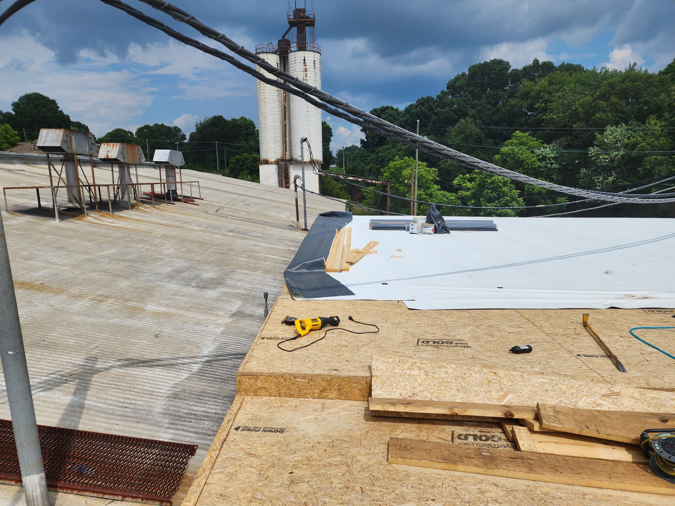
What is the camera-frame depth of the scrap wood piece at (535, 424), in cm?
378.9
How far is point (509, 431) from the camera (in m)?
3.941
